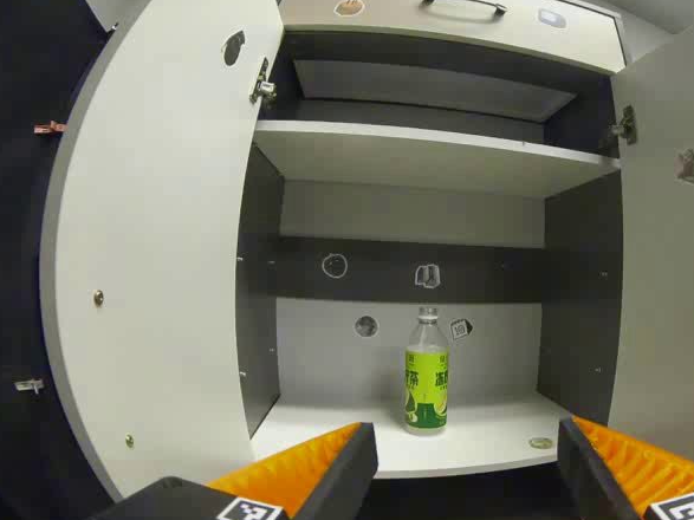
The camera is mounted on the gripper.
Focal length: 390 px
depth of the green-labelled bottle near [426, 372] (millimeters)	491
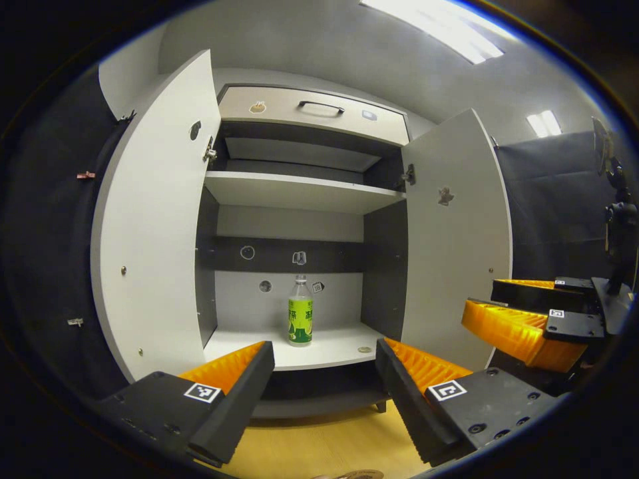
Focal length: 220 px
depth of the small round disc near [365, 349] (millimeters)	472
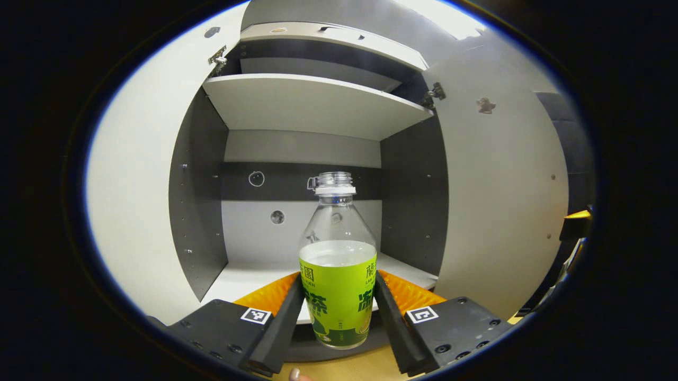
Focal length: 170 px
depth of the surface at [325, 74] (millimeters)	373
